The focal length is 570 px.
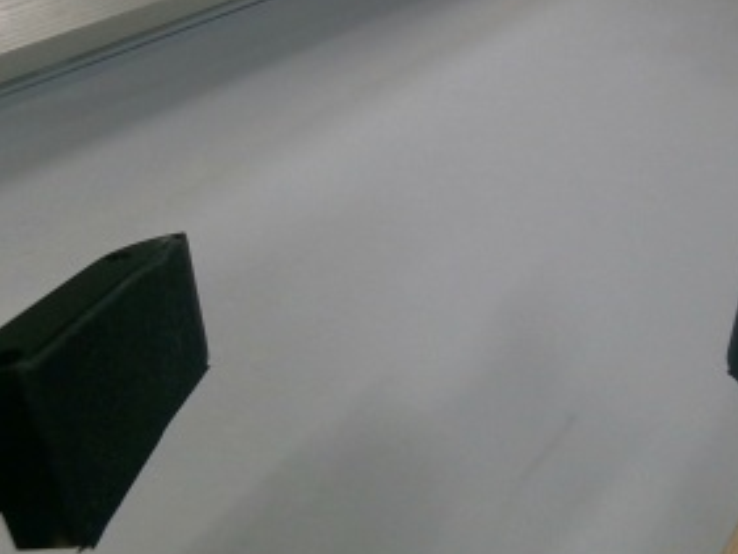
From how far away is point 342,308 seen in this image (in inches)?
6.45

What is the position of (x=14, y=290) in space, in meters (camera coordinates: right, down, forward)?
(-0.095, 0.004, 0.164)

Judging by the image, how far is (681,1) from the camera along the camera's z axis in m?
0.275

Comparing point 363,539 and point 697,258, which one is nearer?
point 363,539

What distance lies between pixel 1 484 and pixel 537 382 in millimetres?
121

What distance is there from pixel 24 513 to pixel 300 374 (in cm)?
8.5

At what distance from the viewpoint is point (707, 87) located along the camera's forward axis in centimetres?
23.5

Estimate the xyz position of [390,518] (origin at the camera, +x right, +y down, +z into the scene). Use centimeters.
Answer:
(0.5, 5.5, 13.1)

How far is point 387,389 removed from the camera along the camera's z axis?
5.89 inches

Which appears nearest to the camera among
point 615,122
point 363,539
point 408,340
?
point 363,539

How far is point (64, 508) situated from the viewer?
2.73 inches

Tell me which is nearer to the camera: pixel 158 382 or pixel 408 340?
pixel 158 382

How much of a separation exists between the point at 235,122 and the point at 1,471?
16.0cm

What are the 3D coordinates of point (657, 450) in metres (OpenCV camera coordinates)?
(0.075, 0.045, 0.141)

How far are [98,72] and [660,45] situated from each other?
0.782ft

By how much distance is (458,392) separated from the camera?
5.89 inches

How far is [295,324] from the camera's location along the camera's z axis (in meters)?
0.160

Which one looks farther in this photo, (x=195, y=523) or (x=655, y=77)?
(x=655, y=77)

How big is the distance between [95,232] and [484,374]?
12.1 centimetres

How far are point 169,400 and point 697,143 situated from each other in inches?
8.45

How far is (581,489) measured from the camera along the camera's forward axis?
0.443 feet

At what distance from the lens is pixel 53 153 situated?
0.195 meters

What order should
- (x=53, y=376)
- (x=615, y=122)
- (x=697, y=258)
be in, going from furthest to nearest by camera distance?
(x=615, y=122) → (x=697, y=258) → (x=53, y=376)
